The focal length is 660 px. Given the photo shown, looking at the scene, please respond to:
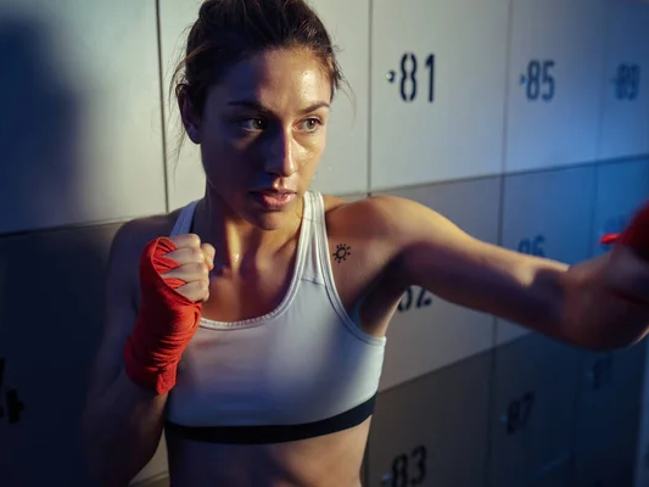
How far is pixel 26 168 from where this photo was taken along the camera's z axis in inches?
35.7

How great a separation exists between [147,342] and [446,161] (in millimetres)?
889

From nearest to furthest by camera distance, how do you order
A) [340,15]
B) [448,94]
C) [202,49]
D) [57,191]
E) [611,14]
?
1. [202,49]
2. [57,191]
3. [340,15]
4. [448,94]
5. [611,14]

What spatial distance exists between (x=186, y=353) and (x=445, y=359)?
842 millimetres

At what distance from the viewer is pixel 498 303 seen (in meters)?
0.81

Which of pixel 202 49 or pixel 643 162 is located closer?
pixel 202 49

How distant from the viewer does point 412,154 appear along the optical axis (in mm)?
1371

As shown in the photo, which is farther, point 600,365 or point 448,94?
point 600,365

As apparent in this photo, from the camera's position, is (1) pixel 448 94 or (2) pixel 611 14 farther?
(2) pixel 611 14

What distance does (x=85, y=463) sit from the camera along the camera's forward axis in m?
1.03

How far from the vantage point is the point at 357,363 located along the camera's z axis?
88 cm

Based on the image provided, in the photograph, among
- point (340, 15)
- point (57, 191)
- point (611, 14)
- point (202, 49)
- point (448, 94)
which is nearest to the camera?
point (202, 49)

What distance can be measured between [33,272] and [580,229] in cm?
145

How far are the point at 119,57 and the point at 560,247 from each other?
129cm

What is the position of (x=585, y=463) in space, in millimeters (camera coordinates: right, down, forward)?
(796, 671, 2011)

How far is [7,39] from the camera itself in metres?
0.86

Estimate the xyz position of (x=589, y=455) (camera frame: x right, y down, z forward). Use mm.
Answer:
(820, 656, 2034)

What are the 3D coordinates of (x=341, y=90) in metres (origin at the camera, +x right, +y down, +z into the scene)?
(0.03, -0.28, 1.22)

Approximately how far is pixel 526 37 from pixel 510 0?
10cm

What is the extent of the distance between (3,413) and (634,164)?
1793mm

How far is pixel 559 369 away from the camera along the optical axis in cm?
189

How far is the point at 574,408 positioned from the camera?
76.5 inches

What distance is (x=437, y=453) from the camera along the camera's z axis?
1567mm
